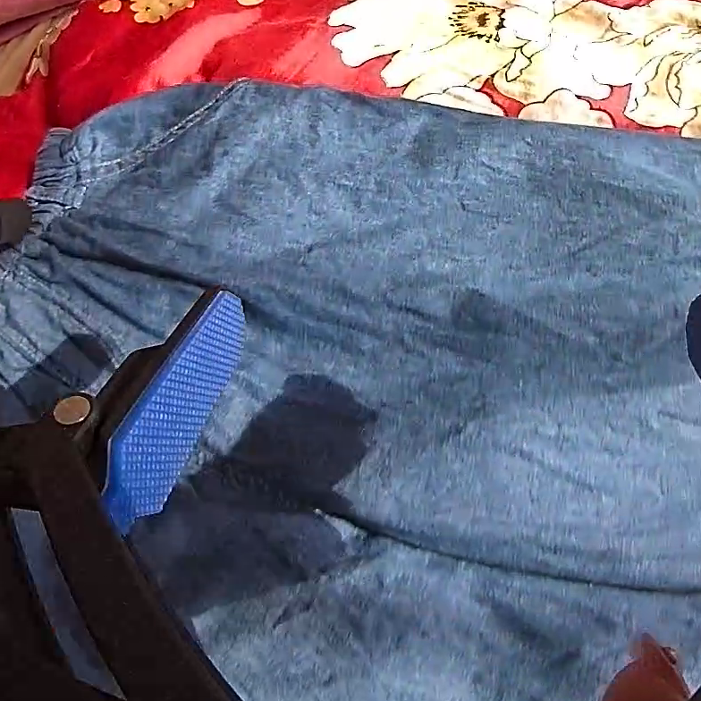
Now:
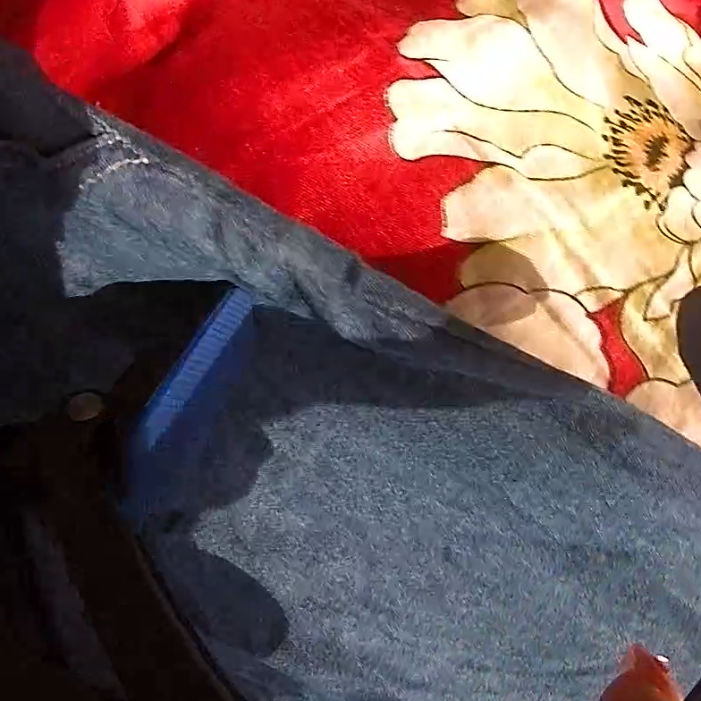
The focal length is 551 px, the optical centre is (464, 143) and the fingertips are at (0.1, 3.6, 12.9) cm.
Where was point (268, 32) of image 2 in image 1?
[258, 47]
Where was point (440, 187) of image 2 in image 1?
[377, 69]
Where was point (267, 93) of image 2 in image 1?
[275, 65]
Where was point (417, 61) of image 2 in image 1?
[340, 25]
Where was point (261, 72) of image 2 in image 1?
[267, 60]
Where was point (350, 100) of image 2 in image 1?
[316, 53]
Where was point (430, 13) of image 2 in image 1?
[336, 7]
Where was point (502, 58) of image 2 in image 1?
[381, 10]
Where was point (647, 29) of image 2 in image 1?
out of view
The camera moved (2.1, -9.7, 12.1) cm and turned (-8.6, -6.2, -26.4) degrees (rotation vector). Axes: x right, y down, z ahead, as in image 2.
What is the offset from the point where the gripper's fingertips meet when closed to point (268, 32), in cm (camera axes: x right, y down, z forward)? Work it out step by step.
In image 1: (258, 47)
Lens distortion: too large to triangulate
Depth by eye ≈ 15.6 cm
Right of the camera ≈ -5.9 cm
Down from the camera ≈ -3.3 cm
Offset = (right, down, depth) - fingertips = (-5.9, -3.3, 15.6) - (0.1, 3.6, 12.9) = (-6.0, -6.9, 2.7) cm
Between the fingers? no
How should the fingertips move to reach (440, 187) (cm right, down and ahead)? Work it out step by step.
In image 1: (377, 69)
Lens distortion: small
Corrected for the turn = (377, 69) rotated by (8.6, 6.2, 26.4) degrees = (495, -33)
Disparity in y = -33 - 187 = -220 px
Pixels from centre = -33 - 143 = -176 px
Depth = (focal length × move down - pixels from centre × move ahead) / disparity = (551 × (-9.7) - (-176) × 12.1) / (-220) = (-5344.7 - (-2129.6)) / (-220) = -3215.1 / (-220) = 14.6 cm
Right of the camera = (x - centre x) × depth / focal length = (440 - 464) × 14.6 / 551 = -0.6 cm
Down from the camera = (y - centre y) × depth / focal length = (187 - 143) × 14.6 / 551 = 1.2 cm
Offset = (right, down, depth) - fingertips = (-0.6, 1.2, 14.6) - (0.1, 3.6, 12.9) = (-0.7, -2.4, 1.7) cm
Between the fingers? no
